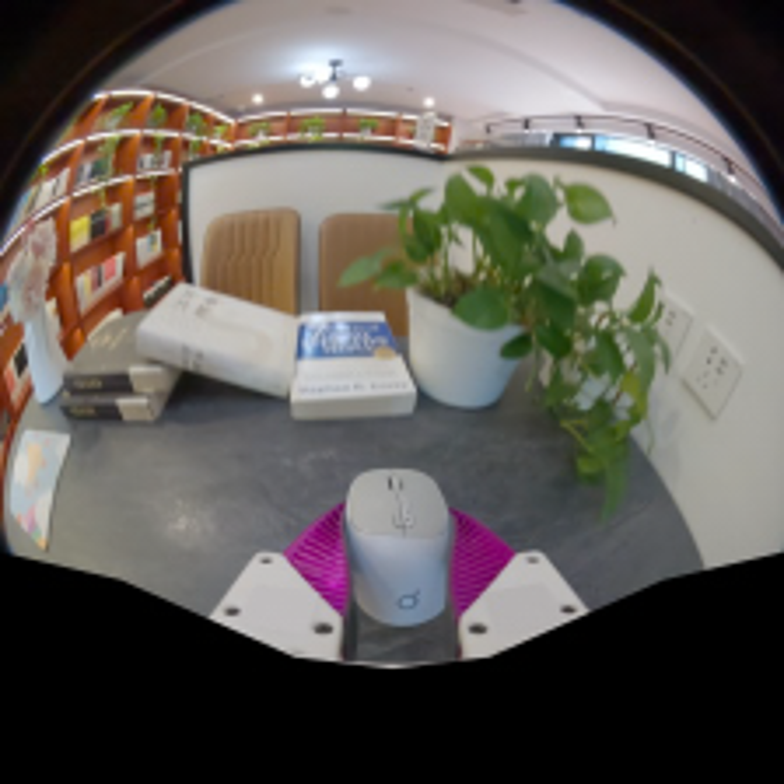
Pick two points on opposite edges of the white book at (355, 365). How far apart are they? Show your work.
True span ≈ 13.0 cm
Opposite edges: (299, 365), (404, 365)
Span in the image = 404 − 299 = 105 px
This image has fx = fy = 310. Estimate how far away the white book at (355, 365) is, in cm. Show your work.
Depth = focal length × true span ÷ span in the image = 310 × 13.0 ÷ 105 = 38.4 cm
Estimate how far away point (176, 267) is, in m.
2.269
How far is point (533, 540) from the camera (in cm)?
23.8
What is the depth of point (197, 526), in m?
0.209
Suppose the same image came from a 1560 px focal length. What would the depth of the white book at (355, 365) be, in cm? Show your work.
Depth = focal length × true span ÷ span in the image = 1560 × 13.0 ÷ 105 = 193.1 cm
